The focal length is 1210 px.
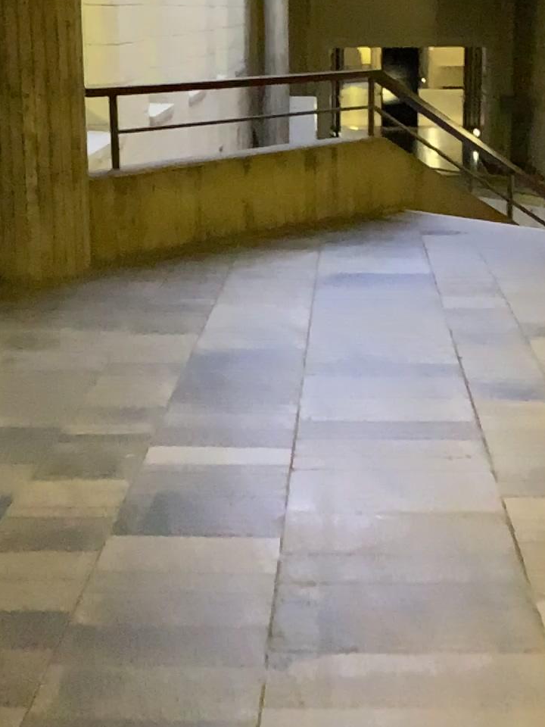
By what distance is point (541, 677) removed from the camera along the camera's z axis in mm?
2543

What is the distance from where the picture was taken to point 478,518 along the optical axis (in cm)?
328

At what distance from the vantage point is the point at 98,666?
2621 mm

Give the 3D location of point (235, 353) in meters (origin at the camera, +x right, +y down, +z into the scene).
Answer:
(-0.15, -0.04, 4.79)

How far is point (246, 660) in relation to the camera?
2637mm

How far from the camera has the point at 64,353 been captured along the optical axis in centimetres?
482

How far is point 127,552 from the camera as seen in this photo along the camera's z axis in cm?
312

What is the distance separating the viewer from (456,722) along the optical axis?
241 cm

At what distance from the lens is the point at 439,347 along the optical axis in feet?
15.7

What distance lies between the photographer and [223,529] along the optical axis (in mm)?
3240
